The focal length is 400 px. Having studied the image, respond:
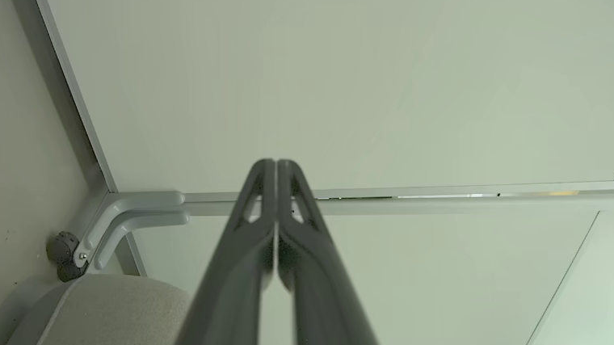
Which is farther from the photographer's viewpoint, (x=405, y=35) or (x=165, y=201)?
(x=165, y=201)

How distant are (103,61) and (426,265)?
0.93 m

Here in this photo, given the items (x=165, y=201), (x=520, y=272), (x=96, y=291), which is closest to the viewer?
(x=96, y=291)

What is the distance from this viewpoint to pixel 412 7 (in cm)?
68.0

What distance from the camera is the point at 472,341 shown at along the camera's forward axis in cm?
132.9

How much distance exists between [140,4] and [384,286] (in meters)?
0.94

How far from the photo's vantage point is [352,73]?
75.4 cm

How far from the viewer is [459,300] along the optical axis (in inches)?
47.12

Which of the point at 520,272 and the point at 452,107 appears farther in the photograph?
the point at 520,272

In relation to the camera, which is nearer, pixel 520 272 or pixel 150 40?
pixel 150 40

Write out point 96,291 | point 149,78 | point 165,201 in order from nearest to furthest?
point 96,291
point 149,78
point 165,201

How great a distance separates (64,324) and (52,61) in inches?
21.03

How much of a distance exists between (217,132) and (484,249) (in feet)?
2.42

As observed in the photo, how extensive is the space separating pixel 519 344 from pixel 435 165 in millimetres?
817

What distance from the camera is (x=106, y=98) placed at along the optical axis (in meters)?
0.76

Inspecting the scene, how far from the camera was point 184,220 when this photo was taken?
95.8cm

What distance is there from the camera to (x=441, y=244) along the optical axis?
1052 millimetres

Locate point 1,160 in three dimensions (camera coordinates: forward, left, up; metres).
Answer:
(0.633, 0.533, 0.019)

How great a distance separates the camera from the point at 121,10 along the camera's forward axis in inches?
25.91

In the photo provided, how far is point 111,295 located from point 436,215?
0.73 m

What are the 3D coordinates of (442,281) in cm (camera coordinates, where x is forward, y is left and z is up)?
(114.2, -36.8, -29.8)

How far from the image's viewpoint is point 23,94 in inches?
27.06

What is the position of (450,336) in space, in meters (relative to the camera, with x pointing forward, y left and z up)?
(1.305, -0.444, -0.510)
